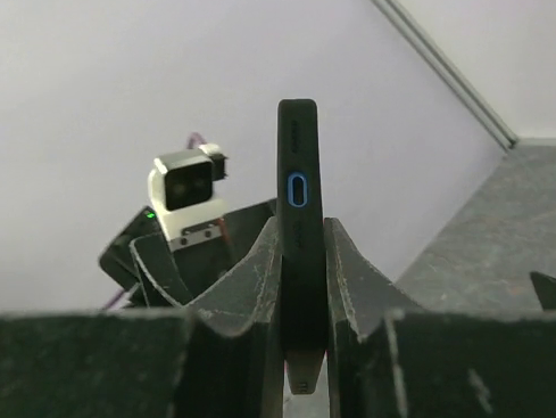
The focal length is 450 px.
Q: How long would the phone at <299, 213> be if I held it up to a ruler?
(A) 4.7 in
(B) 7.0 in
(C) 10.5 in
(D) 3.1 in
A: (D)
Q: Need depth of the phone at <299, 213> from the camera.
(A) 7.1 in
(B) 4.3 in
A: (B)
